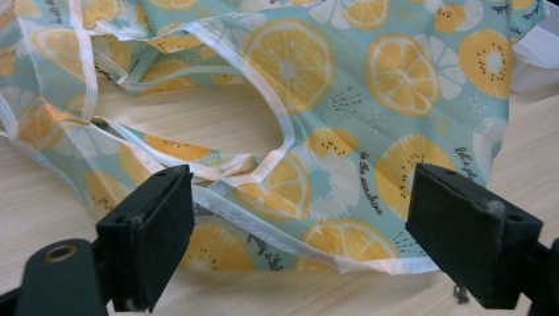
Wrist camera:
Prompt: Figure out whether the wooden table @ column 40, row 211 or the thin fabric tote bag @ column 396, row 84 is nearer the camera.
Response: the wooden table

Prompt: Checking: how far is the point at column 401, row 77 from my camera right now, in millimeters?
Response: 186 millimeters

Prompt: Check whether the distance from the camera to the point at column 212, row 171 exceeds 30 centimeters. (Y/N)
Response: N

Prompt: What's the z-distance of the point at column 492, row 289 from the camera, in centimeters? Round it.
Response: 7 centimeters

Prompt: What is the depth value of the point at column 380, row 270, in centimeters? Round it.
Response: 15 centimeters

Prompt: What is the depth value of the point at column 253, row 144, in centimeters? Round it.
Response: 20 centimeters

